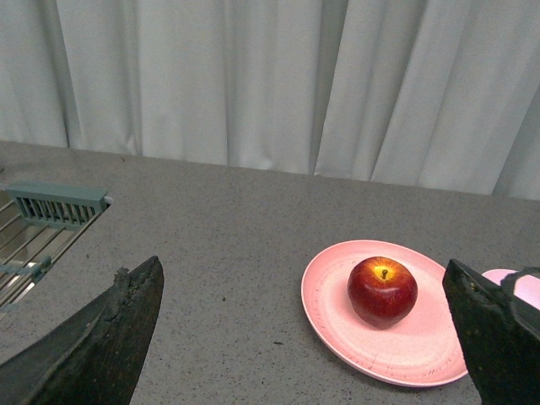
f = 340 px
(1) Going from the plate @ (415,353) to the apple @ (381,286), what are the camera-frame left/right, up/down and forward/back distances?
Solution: 43 mm left / 82 mm up / 7 mm back
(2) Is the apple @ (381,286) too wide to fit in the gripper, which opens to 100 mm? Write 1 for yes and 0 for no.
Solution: 0
